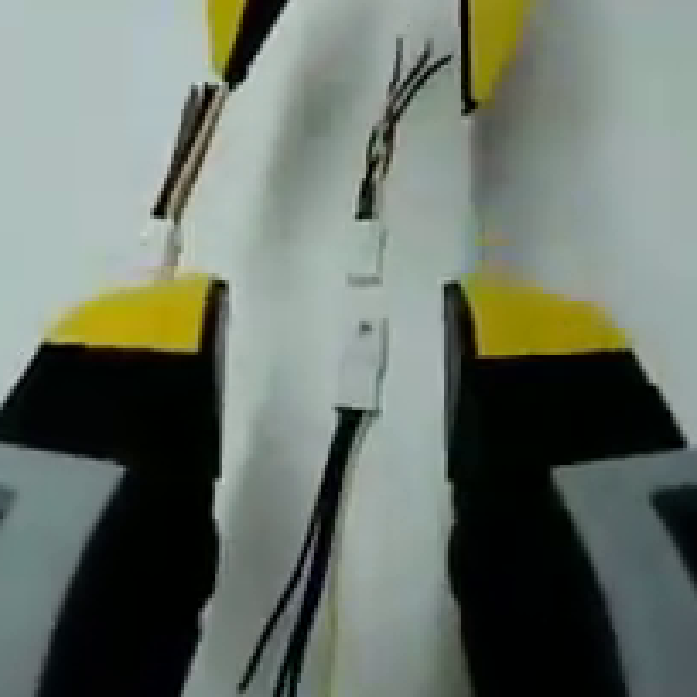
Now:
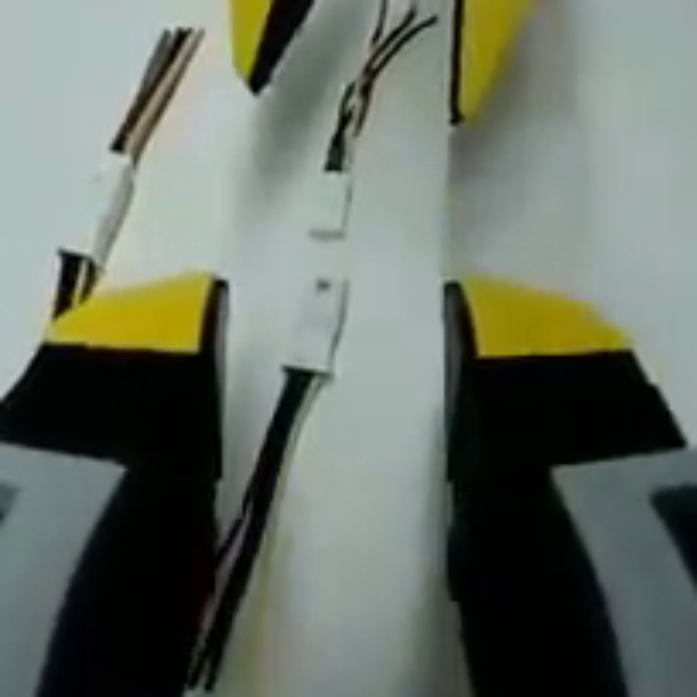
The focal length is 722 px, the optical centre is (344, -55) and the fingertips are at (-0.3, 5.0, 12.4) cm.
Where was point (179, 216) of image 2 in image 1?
[210, 257]
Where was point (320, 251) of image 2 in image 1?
[359, 295]
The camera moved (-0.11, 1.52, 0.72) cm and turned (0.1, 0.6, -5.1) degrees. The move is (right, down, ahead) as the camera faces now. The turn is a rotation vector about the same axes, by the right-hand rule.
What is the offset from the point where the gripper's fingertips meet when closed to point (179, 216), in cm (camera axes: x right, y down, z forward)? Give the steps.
Same point in image 1: (210, 257)
Lens distortion: too large to triangulate
Depth ≈ 17.9 cm
Right of the camera ≈ -4.4 cm
Down from the camera ≈ 7.2 cm
From the fingertips = (right, down, depth) - fingertips = (-4.4, 7.2, 17.9) - (-0.3, 5.0, 12.4) = (-4.1, 2.2, 5.5) cm
Would closing now pinch that exact spot? no
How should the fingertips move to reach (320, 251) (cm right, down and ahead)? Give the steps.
Same point in image 1: (359, 295)
Lens distortion: too large to triangulate
Depth ≈ 16.9 cm
Right of the camera ≈ -0.6 cm
Down from the camera ≈ 7.6 cm
From the fingertips = (right, down, depth) - fingertips = (-0.6, 7.6, 16.9) - (-0.3, 5.0, 12.4) = (-0.3, 2.6, 4.5) cm
Would closing now pinch that exact spot? no
